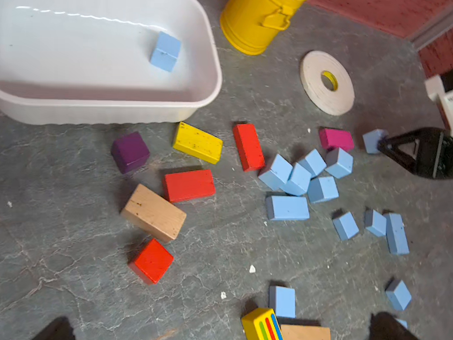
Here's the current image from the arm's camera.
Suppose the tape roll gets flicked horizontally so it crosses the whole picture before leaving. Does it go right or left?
left
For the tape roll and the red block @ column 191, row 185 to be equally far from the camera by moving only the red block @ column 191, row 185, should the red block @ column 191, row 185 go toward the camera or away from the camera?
away from the camera
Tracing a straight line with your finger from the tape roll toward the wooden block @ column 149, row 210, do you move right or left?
left
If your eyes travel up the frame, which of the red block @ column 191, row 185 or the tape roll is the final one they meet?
the tape roll
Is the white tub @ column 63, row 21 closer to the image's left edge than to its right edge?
yes
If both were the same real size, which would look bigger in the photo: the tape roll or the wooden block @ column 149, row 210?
the wooden block
